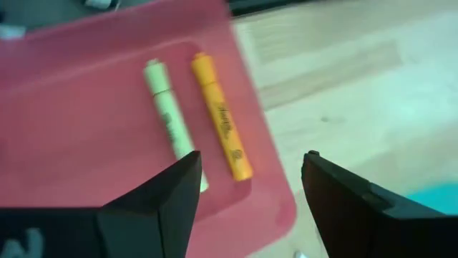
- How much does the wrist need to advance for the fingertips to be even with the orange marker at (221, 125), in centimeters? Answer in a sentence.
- Counting only the direction the gripper points, the orange marker at (221, 125) is ahead of the jaw tips by 9.9 cm.
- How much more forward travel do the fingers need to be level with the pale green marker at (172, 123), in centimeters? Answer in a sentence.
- The approach-axis offset between the TCP and the pale green marker at (172, 123) is 9.2 cm.
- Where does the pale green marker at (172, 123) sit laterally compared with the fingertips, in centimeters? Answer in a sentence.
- The side-to-side move that centers the gripper on the pale green marker at (172, 123) is 5.9 cm to the left.
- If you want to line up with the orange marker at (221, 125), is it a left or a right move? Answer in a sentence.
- From the hand's current position, the orange marker at (221, 125) is to the left.
